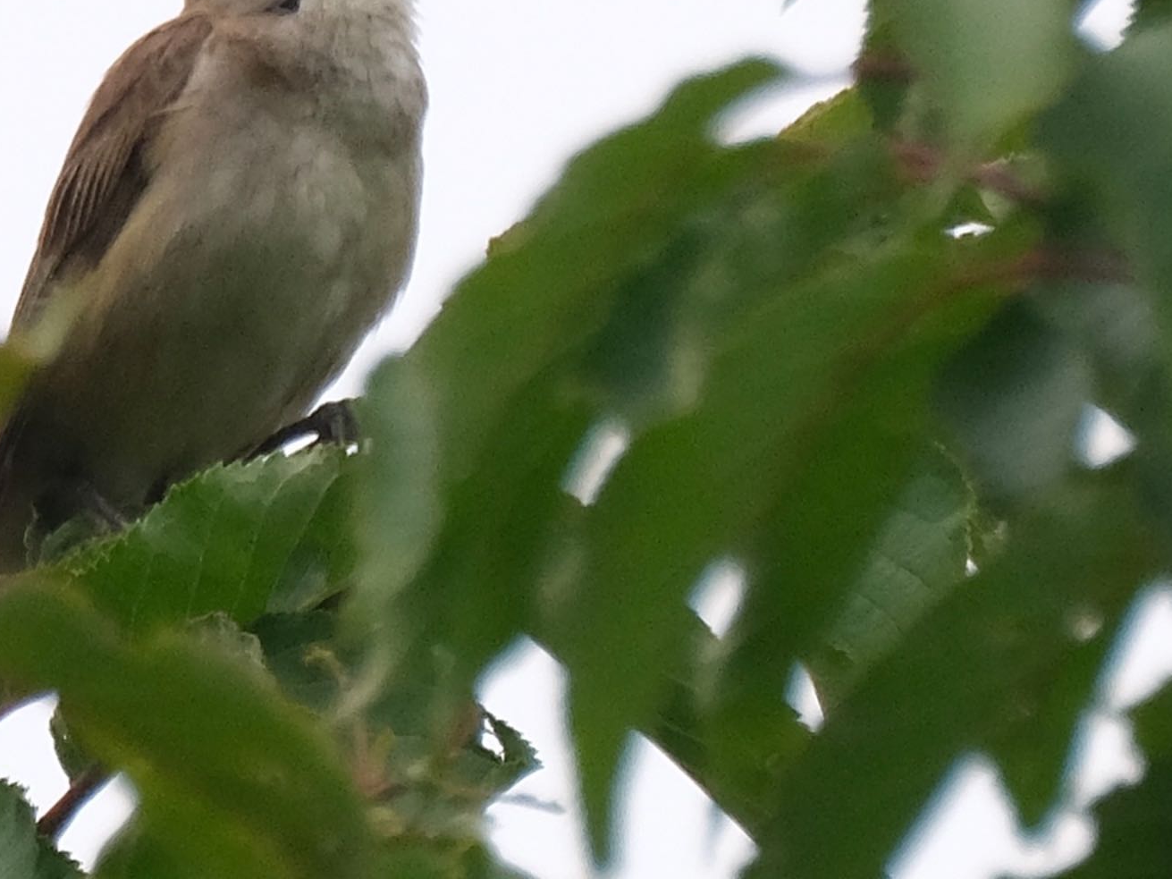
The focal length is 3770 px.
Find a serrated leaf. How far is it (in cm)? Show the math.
Pixel: (518, 393)
Edges: (381, 662), (694, 80)
Apparent size = sqrt((694 - 381)^2 + (662 - 80)^2) = 661 px
Actual size: about 9.8 cm
Distance = focal length * actual size / apparent size = 3770 * 9.8 / 661 = 55.9 cm
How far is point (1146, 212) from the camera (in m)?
0.523
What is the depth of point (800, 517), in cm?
58.0
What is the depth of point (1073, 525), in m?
0.559
